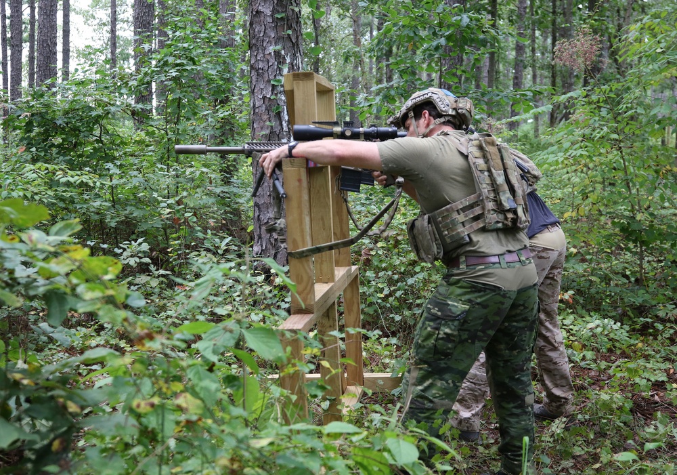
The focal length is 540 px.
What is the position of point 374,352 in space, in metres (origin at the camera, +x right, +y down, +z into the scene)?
(0.35, 1.12, 5.22)

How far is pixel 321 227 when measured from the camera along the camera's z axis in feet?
10.5

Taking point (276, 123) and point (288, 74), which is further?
point (276, 123)

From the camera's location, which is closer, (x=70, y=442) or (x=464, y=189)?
(x=70, y=442)

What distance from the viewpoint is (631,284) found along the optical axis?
6812 mm

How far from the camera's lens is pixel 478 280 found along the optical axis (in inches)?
119

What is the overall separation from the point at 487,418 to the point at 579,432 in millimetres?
711

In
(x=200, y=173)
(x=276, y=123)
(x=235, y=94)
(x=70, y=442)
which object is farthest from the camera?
(x=235, y=94)

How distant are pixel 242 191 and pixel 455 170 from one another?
207 inches

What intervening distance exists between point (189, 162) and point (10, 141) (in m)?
4.68

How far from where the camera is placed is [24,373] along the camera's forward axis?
170 centimetres

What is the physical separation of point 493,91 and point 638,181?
2.02m

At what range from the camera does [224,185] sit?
8.63 metres

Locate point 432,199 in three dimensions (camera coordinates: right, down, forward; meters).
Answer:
(0.54, -0.22, 3.09)

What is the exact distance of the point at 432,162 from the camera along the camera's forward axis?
300 centimetres

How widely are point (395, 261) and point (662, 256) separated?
394cm

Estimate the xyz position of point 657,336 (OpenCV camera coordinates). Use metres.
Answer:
(3.45, 1.07, 5.82)

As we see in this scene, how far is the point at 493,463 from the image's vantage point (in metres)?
3.71

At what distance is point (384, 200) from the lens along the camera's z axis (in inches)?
292

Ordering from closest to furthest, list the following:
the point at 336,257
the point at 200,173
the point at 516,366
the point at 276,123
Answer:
1. the point at 516,366
2. the point at 336,257
3. the point at 276,123
4. the point at 200,173

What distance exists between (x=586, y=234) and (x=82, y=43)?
41570 mm

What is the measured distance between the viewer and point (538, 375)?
4793mm
